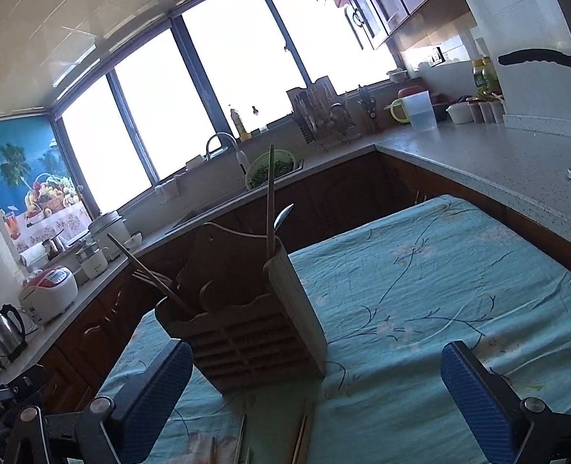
For this photo, is point [487, 378] or point [306, 418] closer to the camera?
point [487, 378]
Next, the distance between point [306, 418] and point [487, 378]. (Unit: centimeters) Just the number.
20.9
How far into the scene is point [239, 450], counting from the camera in centimeters? Just the number.
22.0
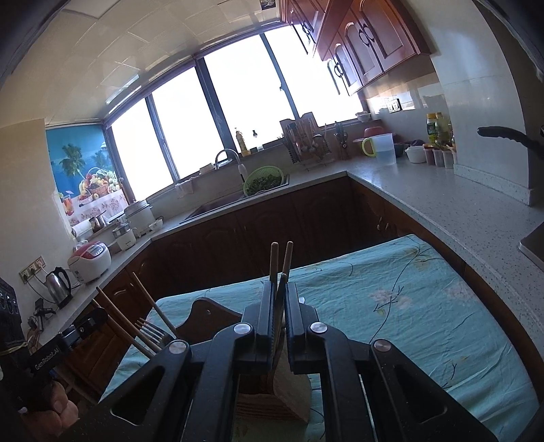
For this photo, is point [313, 213] or point [142, 178] closer to the camera?
point [313, 213]
Next, the distance between point [225, 172] and point [272, 148]. (Unit: centimeters) Just the number.
41.3
How far into the scene is point [272, 148], counting from the camera in centimeters? Just the number.
150.1
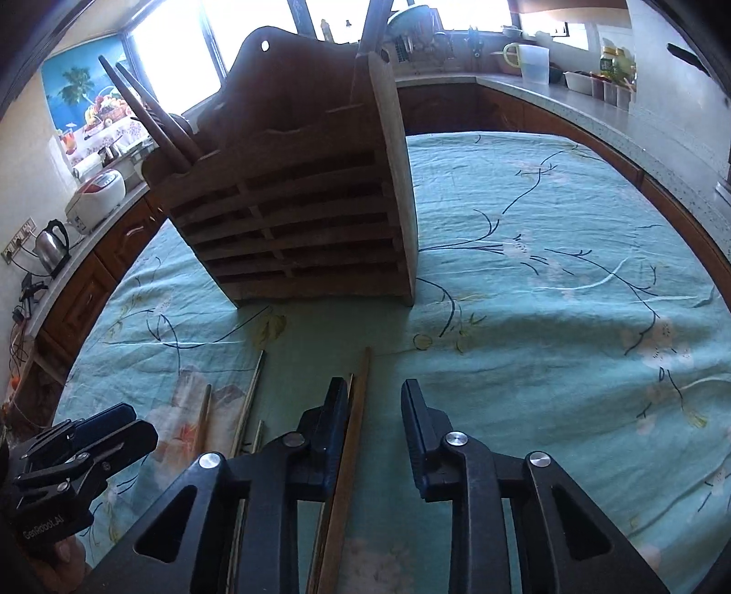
For this photo, is point [352, 547] or point [532, 131] closer to the camera?
point [352, 547]
Next, the distance between point [532, 131] and point [338, 303]. (Unit: centimeters) Just the number.
64.6
How far into the scene is point [440, 245], counting from the camera in centimeters? Just the number.
18.5
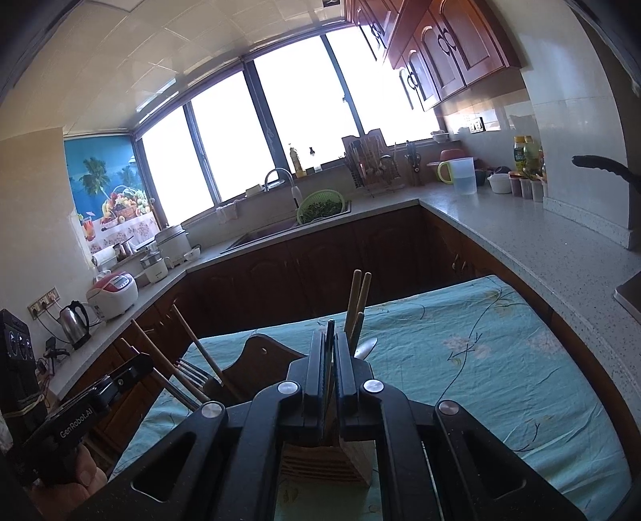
For this photo, is point [498, 419] or point [314, 422] closer to the camera?
point [314, 422]
Next, the distance between point [498, 419] and point [502, 403]. (Unit: centimeters) Just the number.
2.3
How far into the scene is point [174, 240], counting from the camera in centimeters? Just the number.
146.8
